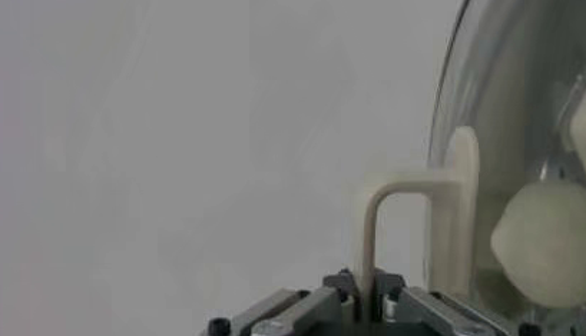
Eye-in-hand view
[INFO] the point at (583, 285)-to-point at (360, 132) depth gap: 0.238 meters
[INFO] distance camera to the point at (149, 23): 0.440 meters
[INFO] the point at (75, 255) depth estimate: 0.474 meters
